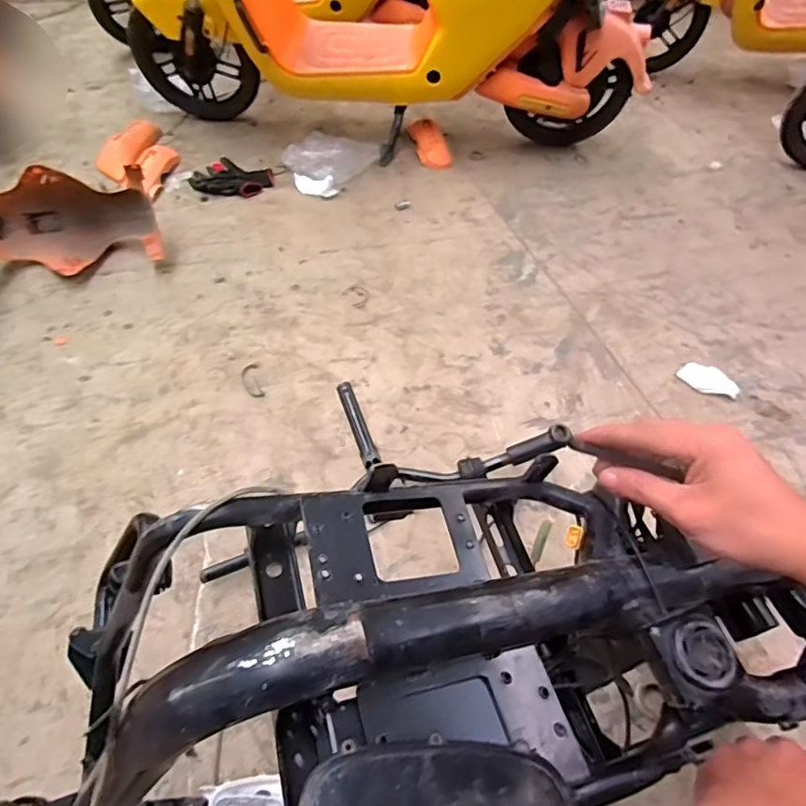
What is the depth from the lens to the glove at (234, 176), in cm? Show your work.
Edge pixels: (188, 178), (274, 184)
Real size across the line of sight ≈ 24.9 cm
Size in the image = √((274 − 188)² + (184 − 178)²) = 86 px
Focal length ≈ 540 px
Distance from the camera = focal length × real size ÷ size in the image = 540 × 24.9 ÷ 86 = 156.3 cm
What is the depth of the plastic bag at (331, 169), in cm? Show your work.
Edge pixels: (281, 157), (379, 157)
Real size across the line of sight ≈ 29.4 cm
Size in the image = 379 − 281 = 98 px
Distance from the camera = focal length × real size ÷ size in the image = 540 × 29.4 ÷ 98 = 162.0 cm
